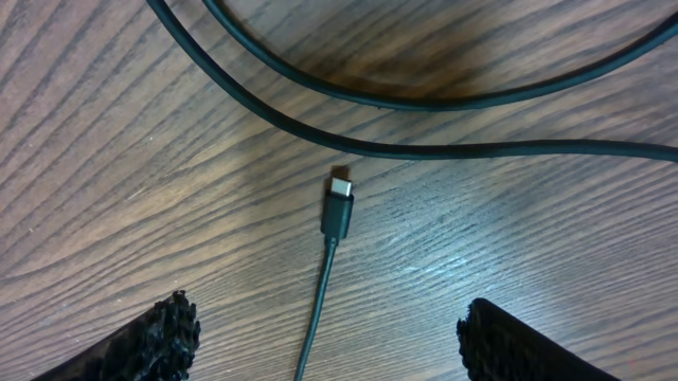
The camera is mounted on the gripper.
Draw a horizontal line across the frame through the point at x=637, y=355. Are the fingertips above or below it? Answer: Above.
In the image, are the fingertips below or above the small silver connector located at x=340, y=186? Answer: Below.
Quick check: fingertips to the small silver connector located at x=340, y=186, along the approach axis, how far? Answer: 58mm.
